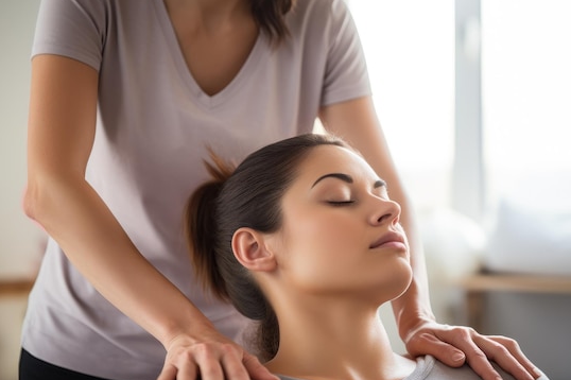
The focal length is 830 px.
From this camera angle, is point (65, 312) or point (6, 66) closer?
point (65, 312)

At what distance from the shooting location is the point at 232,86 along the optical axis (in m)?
1.47

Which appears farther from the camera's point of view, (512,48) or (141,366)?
(512,48)

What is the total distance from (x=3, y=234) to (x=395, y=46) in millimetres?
1713

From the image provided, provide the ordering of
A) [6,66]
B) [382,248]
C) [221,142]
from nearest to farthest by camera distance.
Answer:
[382,248] → [221,142] → [6,66]

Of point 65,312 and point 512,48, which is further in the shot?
point 512,48

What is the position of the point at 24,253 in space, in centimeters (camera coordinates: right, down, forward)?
(-101, 24, 320)

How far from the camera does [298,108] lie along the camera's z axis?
1.59 meters

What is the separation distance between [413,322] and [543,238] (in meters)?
1.79

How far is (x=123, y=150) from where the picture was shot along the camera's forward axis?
1.43 meters

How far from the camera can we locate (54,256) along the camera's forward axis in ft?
4.90

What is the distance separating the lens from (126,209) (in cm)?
145

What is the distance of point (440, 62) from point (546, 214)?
2.53 ft

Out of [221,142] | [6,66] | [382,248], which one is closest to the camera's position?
[382,248]

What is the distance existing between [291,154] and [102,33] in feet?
1.22

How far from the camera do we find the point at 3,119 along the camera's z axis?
313 cm

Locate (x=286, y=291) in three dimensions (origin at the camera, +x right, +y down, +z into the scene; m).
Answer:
(0.00, 0.16, 1.32)

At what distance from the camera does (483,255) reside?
125 inches

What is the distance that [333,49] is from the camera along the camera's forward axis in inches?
62.9

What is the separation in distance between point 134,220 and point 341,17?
0.56 meters

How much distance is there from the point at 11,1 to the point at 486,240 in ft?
6.64

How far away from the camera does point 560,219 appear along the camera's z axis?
3087mm

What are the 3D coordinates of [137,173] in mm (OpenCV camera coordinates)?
(-256, -28, 1430)
